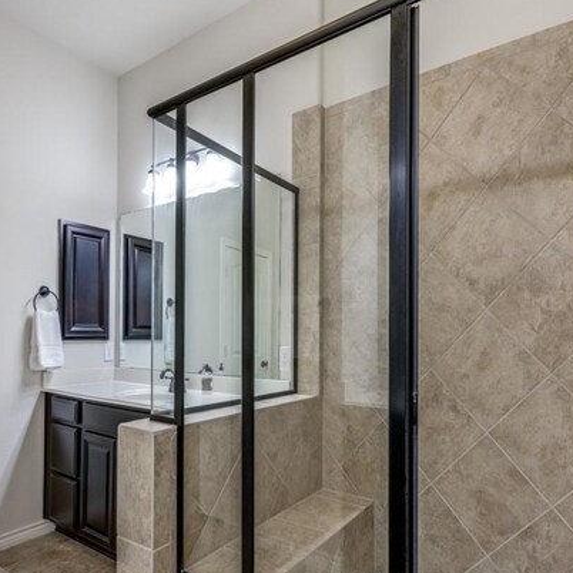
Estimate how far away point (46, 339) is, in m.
2.494
